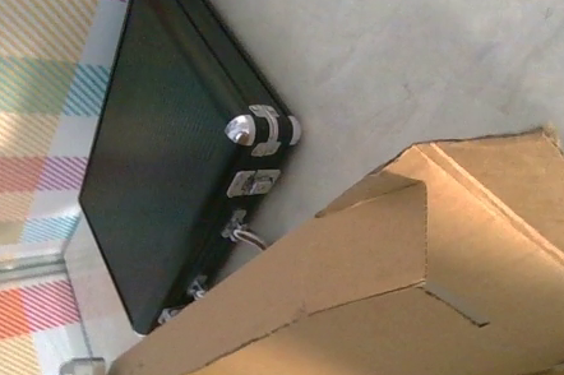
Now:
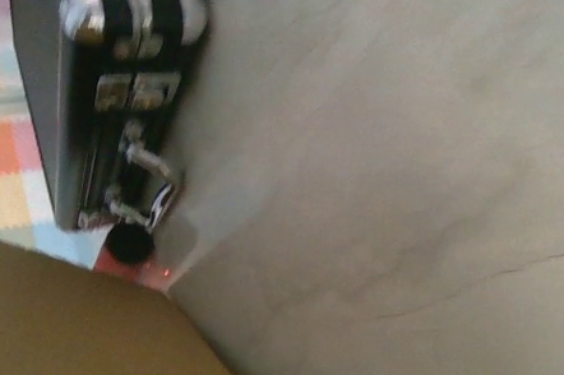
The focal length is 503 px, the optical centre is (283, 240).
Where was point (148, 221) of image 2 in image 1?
hidden
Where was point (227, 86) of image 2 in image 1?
[320, 167]
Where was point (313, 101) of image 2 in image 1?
[399, 150]
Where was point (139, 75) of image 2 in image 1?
[259, 171]
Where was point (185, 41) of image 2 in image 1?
[291, 143]
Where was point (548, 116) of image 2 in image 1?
[541, 107]
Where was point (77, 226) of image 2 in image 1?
[155, 326]
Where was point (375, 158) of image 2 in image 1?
hidden
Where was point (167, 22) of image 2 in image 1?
[285, 131]
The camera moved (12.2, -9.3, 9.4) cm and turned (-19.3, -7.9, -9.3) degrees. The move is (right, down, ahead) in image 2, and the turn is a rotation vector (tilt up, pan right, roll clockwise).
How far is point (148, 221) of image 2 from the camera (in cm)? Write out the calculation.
In image 1: hidden, so can't triangulate
Estimated depth ≈ 38.5 cm
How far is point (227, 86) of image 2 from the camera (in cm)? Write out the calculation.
In image 1: (320, 167)
Lens distortion: small
Corrected for the turn = (320, 167) rotated by (19.3, 7.9, 9.3) degrees = (428, -11)
Disparity in x = 428 - 227 = 201 px
Pixels from centre = 428 - 283 = 145 px
Depth = (focal length * move right - pixels from centre * move ahead) / disparity = (503 * 12.2 - 145 * 9.4) / 201 = (6136.6 - 1363) / 201 = 4773.6 / 201 = 23.7 cm
